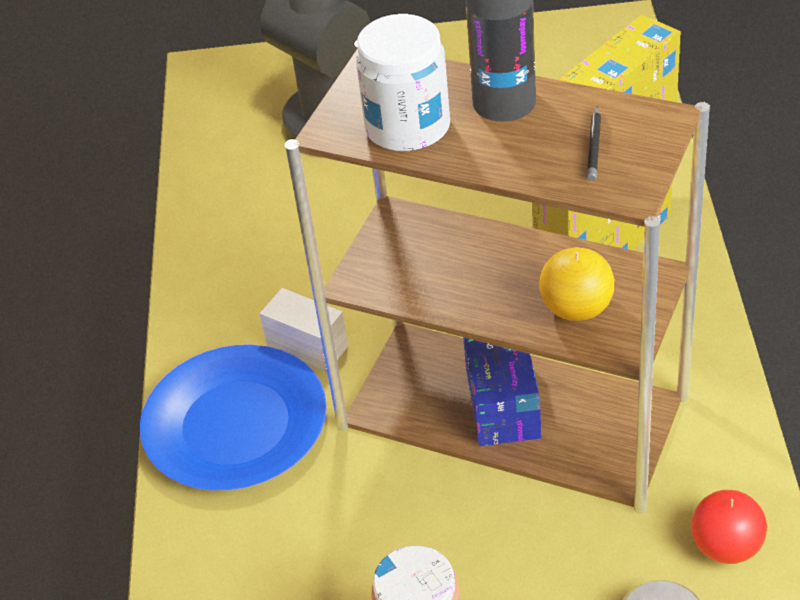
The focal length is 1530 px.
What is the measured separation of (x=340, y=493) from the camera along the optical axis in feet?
5.459

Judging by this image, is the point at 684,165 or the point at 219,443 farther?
the point at 684,165

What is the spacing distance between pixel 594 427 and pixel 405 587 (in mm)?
357

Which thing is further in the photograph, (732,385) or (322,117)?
(732,385)

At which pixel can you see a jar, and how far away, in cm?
[402, 82], 134.5 cm

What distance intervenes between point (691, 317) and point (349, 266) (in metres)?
0.363

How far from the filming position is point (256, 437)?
1723 millimetres

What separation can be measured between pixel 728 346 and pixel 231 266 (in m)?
0.618

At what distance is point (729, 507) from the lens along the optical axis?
1523mm

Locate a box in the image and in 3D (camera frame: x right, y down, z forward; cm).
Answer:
(502, 393), at (11.0, 10.0, 163.9)

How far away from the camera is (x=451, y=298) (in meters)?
1.557

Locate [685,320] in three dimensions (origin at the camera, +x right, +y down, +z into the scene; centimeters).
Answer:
(30.0, 2.2, 161.5)

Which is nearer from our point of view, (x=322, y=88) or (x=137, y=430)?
(x=322, y=88)

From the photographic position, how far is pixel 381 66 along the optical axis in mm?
1339

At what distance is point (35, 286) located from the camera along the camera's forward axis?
293.3 cm

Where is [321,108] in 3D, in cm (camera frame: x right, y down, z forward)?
(-7.5, -18.3, 146.3)

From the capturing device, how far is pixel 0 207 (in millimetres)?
3102

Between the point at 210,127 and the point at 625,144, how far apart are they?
2.861 ft

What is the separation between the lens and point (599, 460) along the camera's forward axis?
5.425 feet
